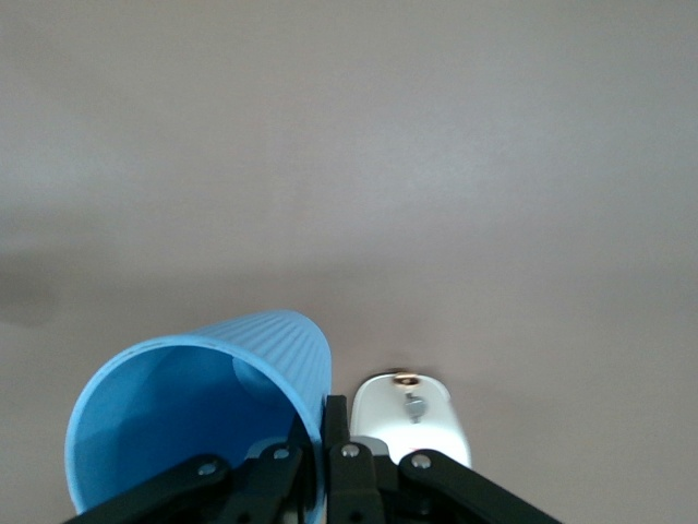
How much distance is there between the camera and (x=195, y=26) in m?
0.57

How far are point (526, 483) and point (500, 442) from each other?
0.08 meters

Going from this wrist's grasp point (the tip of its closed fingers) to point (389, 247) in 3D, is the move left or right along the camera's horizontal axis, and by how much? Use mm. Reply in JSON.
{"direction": "right", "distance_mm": 65}

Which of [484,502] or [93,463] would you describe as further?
[93,463]

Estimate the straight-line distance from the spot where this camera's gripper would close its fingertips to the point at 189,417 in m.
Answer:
0.07

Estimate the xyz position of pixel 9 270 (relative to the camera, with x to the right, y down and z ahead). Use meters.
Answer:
(-0.512, 0.010, 0.624)

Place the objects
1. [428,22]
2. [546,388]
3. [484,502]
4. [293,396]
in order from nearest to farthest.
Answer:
[484,502]
[293,396]
[428,22]
[546,388]

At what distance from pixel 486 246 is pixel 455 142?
150 millimetres

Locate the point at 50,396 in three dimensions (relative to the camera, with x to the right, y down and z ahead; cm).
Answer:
(-46.9, 20.7, 65.0)

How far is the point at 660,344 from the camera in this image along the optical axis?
0.60 metres

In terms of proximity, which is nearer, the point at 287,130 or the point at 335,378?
the point at 287,130

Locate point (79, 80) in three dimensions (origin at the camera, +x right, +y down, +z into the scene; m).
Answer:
(-0.380, -0.255, 0.582)

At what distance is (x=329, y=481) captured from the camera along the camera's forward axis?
0.332ft

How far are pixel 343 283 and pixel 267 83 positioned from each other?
0.966ft

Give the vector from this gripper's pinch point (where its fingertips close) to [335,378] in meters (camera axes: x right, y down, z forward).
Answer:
(-0.014, 0.111, 0.465)

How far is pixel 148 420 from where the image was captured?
0.17 m

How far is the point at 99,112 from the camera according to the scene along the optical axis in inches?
23.12

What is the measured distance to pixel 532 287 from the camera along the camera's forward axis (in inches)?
23.56

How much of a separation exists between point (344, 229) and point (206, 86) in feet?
0.89

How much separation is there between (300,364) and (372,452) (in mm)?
41

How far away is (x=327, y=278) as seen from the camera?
1.994 ft

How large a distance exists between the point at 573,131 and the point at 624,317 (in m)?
0.27

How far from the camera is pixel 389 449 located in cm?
47.6

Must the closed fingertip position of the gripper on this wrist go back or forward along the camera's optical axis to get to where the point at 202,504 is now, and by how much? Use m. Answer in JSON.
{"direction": "back", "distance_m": 0.060}

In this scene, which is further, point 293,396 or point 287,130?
point 287,130

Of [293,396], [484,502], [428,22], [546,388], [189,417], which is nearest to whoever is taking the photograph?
[484,502]

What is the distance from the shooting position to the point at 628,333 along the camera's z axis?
23.73 inches
